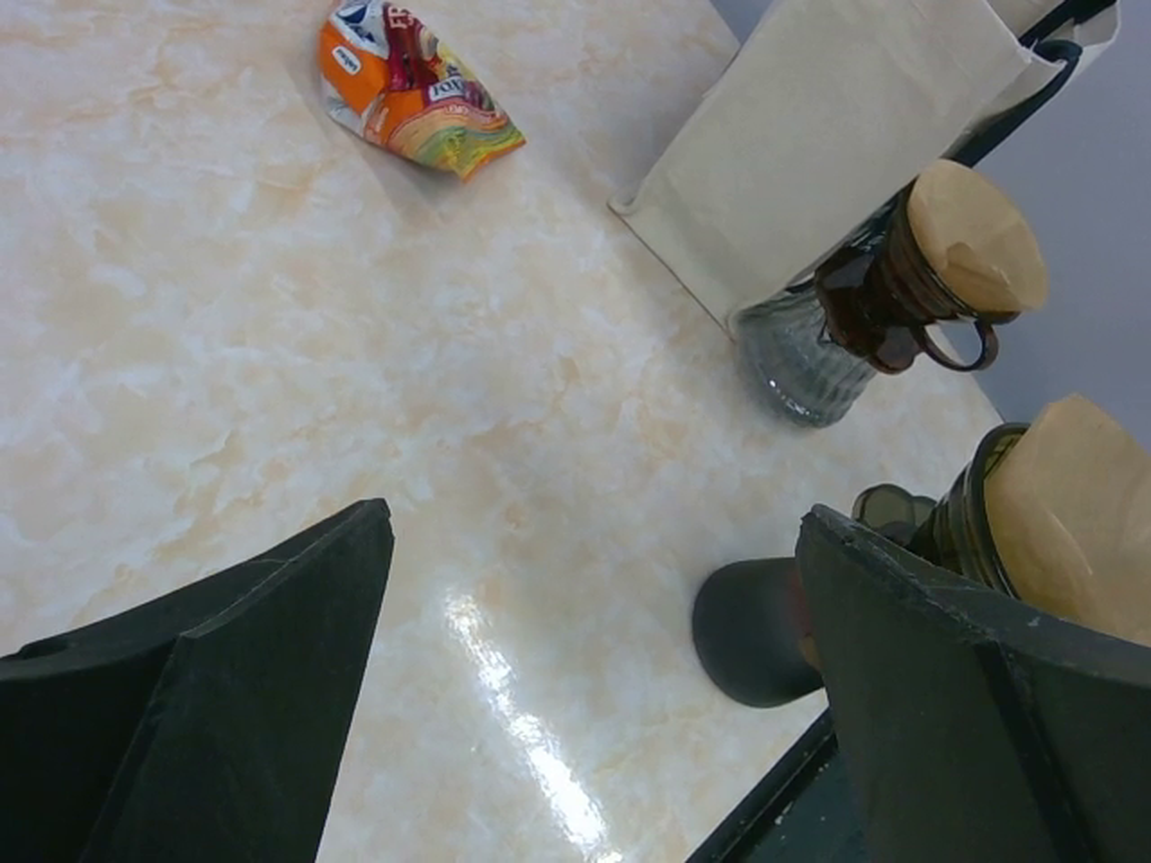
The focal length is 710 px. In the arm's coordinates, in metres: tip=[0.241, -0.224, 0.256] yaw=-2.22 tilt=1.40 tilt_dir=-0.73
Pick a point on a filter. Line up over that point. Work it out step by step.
Filter: pixel (945, 270)
Spot straight below the gripper: (372, 689)
Offset right in the picture ≈ 0.246 m
Offset up in the picture ≈ 0.215 m
Picture right, in the arm's axes = (cos(yaw), sin(yaw)) = (cos(-2.22), sin(-2.22)) = (-0.605, -0.797)
Picture up, in the arm's axes = (-sin(yaw), cos(yaw)) = (0.797, -0.605)
Move = offset right · picture right + offset up · picture up = 0.246 · (-0.605, -0.797) + 0.215 · (0.797, -0.605) = (0.023, -0.326) m
Goal = tip + move = (0.241, -0.224) + (0.023, -0.326) = (0.264, -0.550) m
Distance to move = √(0.023² + (-0.326)²) = 0.327 m
Already lined up (within 0.02 m)? 0.327 ≥ 0.02, so no
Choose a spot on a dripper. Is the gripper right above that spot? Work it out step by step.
Dripper: pixel (981, 522)
Spot straight below the gripper: (372, 689)
Offset right in the picture ≈ 0.180 m
Offset up in the picture ≈ 0.045 m
Picture right, in the arm's axes = (cos(yaw), sin(yaw)) = (cos(-2.22), sin(-2.22)) = (-0.605, -0.797)
Picture up, in the arm's axes = (-sin(yaw), cos(yaw)) = (0.797, -0.605)
Move = offset right · picture right + offset up · picture up = 0.180 · (-0.605, -0.797) + 0.045 · (0.797, -0.605) = (-0.073, -0.171) m
Goal = tip + move = (0.241, -0.224) + (-0.073, -0.171) = (0.168, -0.395) m
Distance to move = √((-0.073)² + (-0.171)²) = 0.186 m
Lined up (within 0.02 m)? 0.186 ≥ 0.02, so no
